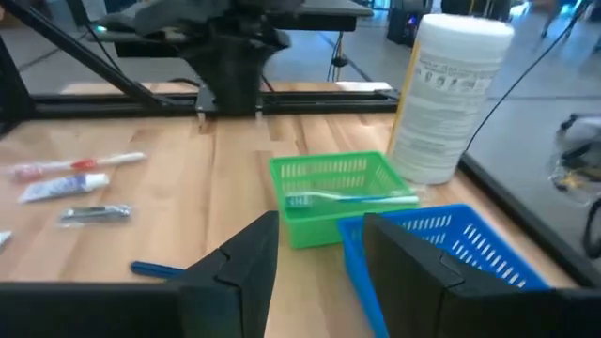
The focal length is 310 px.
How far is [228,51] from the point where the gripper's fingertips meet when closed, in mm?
253

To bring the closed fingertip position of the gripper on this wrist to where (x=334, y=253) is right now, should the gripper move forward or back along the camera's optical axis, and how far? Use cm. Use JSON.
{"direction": "forward", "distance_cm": 22.6}

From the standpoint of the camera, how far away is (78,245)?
0.323 meters

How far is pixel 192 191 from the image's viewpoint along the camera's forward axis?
406 millimetres

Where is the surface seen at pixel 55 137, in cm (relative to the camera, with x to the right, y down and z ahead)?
(-39.6, -5.4, 49.3)

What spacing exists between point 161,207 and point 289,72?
2921 mm

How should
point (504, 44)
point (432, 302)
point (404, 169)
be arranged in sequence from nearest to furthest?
point (432, 302)
point (504, 44)
point (404, 169)

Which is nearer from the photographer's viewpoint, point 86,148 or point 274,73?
point 86,148

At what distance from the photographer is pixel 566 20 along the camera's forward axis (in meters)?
4.513

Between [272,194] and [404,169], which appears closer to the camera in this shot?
[272,194]

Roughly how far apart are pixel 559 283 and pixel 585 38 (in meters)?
7.299

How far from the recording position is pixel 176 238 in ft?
1.113

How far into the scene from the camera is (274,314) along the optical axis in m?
0.276

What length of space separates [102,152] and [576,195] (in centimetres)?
240.7

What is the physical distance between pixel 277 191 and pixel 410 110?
0.211 m

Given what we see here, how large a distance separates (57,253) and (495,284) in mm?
390

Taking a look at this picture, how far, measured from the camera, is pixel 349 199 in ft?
1.113

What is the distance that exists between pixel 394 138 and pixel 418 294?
407mm

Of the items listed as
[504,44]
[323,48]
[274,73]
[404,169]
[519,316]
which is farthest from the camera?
[323,48]

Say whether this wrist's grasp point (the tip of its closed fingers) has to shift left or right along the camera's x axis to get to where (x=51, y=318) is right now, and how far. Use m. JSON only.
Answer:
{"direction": "left", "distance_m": 0.038}

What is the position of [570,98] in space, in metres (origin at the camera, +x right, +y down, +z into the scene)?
(2.857, -0.762, 3.158)

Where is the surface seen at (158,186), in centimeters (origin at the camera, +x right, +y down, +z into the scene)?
(-18.9, 2.1, 40.9)

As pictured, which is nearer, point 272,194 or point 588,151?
point 272,194

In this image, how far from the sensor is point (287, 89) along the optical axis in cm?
69.4

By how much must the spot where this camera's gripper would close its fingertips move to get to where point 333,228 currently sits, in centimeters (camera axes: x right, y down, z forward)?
(2.6, 4.1, 20.5)

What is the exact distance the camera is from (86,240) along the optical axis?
328 millimetres

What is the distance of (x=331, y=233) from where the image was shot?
32.0 cm
